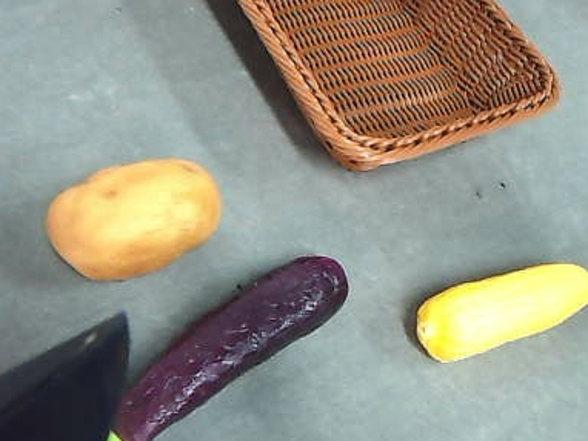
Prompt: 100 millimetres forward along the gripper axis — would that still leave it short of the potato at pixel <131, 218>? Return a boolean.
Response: True

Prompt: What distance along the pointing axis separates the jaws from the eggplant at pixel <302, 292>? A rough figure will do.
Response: 222 millimetres.

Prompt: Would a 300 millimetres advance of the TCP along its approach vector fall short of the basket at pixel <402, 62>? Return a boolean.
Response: True

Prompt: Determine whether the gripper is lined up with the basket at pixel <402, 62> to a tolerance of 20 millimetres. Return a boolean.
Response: False

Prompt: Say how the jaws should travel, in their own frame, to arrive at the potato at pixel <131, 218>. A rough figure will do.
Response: 121 millimetres left, 66 millimetres down, 217 millimetres forward.

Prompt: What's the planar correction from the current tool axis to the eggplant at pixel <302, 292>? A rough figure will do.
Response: 35 millimetres left, 112 millimetres down.

